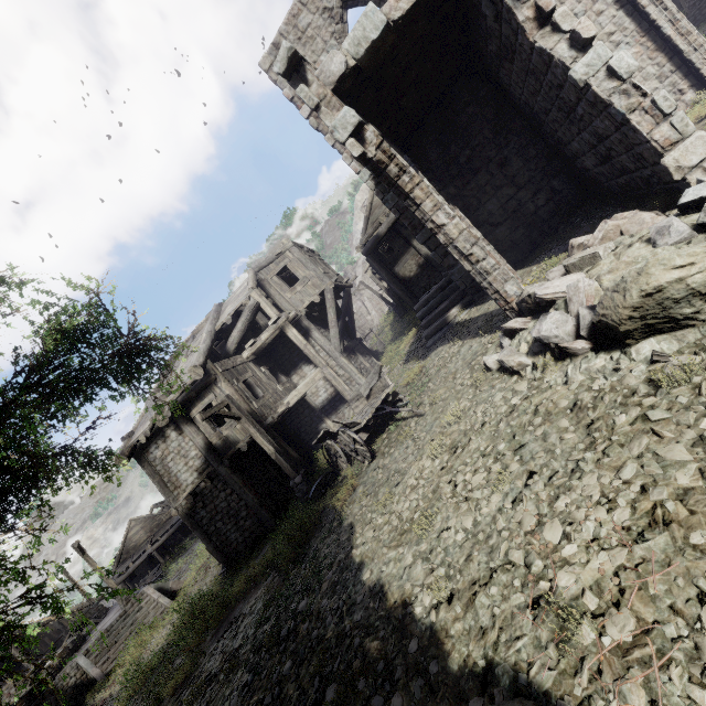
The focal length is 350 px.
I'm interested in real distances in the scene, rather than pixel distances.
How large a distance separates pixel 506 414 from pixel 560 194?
8.29 m

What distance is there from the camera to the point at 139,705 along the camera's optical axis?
9.38m

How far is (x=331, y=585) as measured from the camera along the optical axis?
19.5 feet

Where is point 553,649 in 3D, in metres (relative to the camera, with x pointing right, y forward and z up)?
(1.40, 2.47, -2.07)

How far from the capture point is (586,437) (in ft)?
12.6

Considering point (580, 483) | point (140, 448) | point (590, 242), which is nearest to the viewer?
point (580, 483)

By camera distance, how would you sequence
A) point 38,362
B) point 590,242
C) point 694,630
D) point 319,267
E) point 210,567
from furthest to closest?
point 210,567 > point 319,267 > point 590,242 > point 38,362 > point 694,630

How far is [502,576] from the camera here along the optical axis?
134 inches

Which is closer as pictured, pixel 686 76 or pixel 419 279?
pixel 686 76

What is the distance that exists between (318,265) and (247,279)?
3685 mm

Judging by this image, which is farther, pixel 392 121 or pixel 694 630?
pixel 392 121

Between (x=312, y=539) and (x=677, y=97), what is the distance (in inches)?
573

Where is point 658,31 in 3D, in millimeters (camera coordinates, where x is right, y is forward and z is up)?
(7648, 8852, 8063)

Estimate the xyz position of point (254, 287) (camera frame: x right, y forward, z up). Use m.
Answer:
(-4.17, 14.92, 2.77)

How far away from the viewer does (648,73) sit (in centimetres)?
922

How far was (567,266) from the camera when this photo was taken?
18.7ft

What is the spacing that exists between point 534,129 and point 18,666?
1923 inches

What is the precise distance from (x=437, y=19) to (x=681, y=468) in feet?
28.5

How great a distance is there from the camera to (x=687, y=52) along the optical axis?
343 inches

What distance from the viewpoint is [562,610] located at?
9.03 feet

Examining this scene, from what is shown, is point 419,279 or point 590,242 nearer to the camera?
point 590,242

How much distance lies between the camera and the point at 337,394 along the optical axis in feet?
56.4

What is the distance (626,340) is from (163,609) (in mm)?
25158
